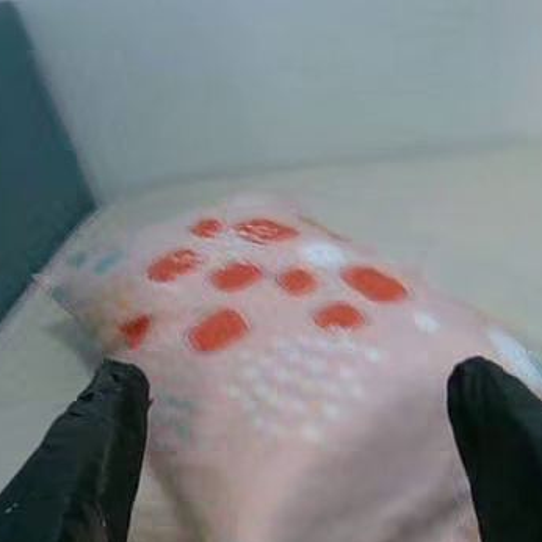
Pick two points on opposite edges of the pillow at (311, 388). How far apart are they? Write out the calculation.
True span: about 32.0 cm
Edges: (162, 473), (461, 304)
Span in pixels = sqrt((461 - 162)^2 + (473 - 304)^2) = 343 px
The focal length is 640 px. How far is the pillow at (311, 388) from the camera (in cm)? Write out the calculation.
Depth = focal length * true span / span in pixels = 640 * 32.0 / 343 = 59.7 cm
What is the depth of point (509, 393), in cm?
9.2
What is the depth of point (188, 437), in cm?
57.3
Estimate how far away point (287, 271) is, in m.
0.663
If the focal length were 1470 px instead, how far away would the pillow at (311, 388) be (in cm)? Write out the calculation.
Depth = focal length * true span / span in pixels = 1470 * 32.0 / 343 = 137.1 cm
